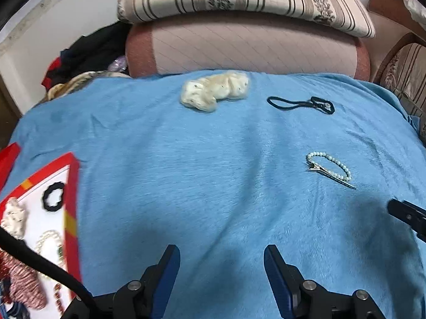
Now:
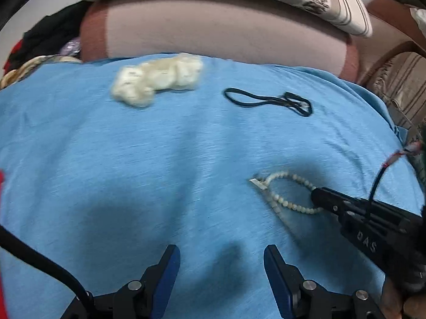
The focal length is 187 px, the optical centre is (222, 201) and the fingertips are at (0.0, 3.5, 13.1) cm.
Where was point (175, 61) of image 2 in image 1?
[228, 77]
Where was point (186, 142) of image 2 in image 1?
[249, 134]
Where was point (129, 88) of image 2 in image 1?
[196, 98]
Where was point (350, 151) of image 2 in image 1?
[366, 137]
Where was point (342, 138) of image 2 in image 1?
[359, 128]
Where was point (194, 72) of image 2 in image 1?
[244, 85]
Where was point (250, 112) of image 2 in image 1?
[288, 113]
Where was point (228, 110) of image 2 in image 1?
[273, 112]
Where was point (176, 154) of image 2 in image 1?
[243, 142]
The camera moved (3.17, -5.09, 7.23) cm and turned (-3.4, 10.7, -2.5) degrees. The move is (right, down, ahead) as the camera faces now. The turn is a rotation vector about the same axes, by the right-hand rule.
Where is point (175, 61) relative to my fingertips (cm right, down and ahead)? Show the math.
In image 1: (228, 77)
Lens distortion: too large to triangulate
Estimated depth ≈ 19.3 cm
Right of the camera ≈ -6.3 cm
Down from the camera ≈ -18.7 cm
Offset = (right, down, depth) - fingertips = (-6.3, -18.7, 19.3) - (0.0, 3.5, 13.1) = (-6.3, -22.2, 6.2) cm
If I closed now, would that point be between the fingertips? no
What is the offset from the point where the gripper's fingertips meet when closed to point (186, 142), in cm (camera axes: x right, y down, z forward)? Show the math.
In image 1: (249, 134)
Lens distortion: too large to triangulate
Estimated depth ≈ 18.0 cm
Right of the camera ≈ -3.6 cm
Down from the camera ≈ -5.9 cm
Offset = (right, down, depth) - fingertips = (-3.6, -5.9, 18.0) - (0.0, 3.5, 13.1) = (-3.6, -9.4, 4.9) cm
If I closed now, would that point be between the fingertips? no
